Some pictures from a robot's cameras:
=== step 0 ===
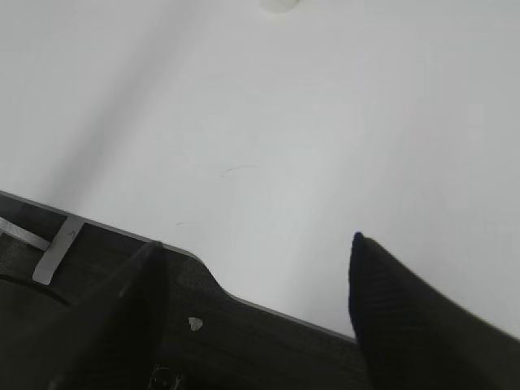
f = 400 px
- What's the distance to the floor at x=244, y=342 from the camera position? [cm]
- Around 99.2 centimeters.
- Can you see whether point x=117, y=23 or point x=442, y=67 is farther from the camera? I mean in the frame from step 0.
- Point x=117, y=23.
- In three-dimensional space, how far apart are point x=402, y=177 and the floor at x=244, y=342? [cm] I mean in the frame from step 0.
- Around 74.5 centimeters.
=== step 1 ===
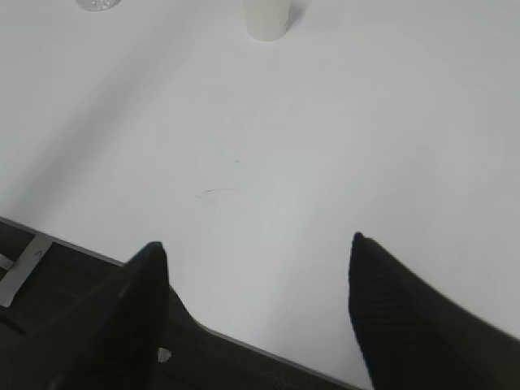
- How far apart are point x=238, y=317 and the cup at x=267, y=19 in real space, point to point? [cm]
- Around 36.6 centimeters.
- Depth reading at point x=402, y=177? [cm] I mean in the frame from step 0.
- Around 39.2 centimeters.
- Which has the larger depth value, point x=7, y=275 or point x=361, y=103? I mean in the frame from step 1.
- Point x=7, y=275.
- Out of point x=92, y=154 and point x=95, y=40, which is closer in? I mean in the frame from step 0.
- Point x=92, y=154.
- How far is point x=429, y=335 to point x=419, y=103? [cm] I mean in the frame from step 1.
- Around 42.1 centimeters.
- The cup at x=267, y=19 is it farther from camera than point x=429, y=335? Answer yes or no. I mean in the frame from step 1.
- Yes.
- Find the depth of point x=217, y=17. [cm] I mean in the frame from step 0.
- Around 53.5 centimeters.
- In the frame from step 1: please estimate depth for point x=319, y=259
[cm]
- Around 35.1 centimeters.
